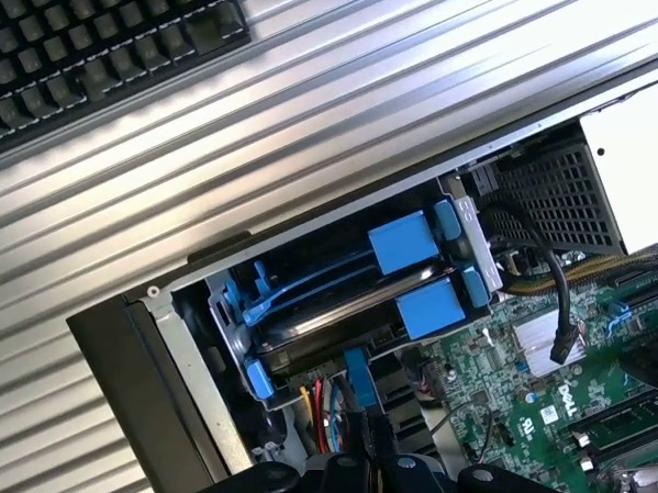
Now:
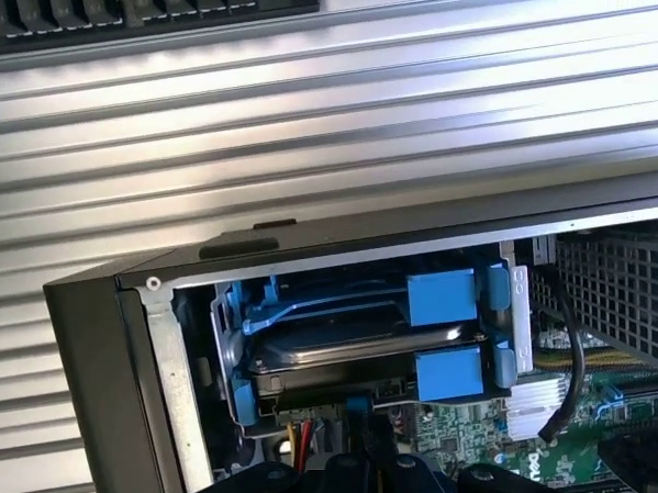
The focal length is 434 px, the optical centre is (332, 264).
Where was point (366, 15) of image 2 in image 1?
[294, 33]
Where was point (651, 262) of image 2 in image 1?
[578, 163]
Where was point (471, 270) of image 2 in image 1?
[421, 212]
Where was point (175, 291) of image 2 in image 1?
[173, 294]
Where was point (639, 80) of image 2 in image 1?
[556, 18]
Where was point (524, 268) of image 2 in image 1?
[468, 198]
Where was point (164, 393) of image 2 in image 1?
[186, 383]
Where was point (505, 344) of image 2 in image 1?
[471, 268]
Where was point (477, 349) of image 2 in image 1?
[447, 279]
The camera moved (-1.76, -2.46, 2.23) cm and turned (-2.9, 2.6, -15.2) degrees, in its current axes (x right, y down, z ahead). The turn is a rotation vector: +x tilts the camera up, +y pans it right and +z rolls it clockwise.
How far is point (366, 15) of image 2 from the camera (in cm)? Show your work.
In image 1: (294, 33)
Lens distortion: small
With the camera's turn undone = (294, 33) rotated by (2.9, -2.6, 15.2) degrees = (340, -1)
Disparity in x = 340 - 366 = -26 px
Pixels from centre = 340 - 332 = 8 px
Depth = (focal length * move right - pixels from centre * move ahead) / disparity = (434 * (-1.76) - 8 * 2.23) / (-26) = (-763.84 - 17.84) / (-26) = -781.68 / (-26) = 30.1 cm
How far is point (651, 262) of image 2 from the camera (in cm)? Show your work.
In image 1: (578, 163)
Lens distortion: small
With the camera's turn undone = (578, 163) rotated by (2.9, -2.6, 15.2) degrees = (575, 207)
Disparity in x = 575 - 651 = -76 px
Pixels from centre = 575 - 332 = 243 px
Depth = (focal length * move right - pixels from centre * move ahead) / disparity = (434 * (-1.76) - 243 * 2.23) / (-76) = (-763.84 - 541.89) / (-76) = -1305.73 / (-76) = 17.2 cm
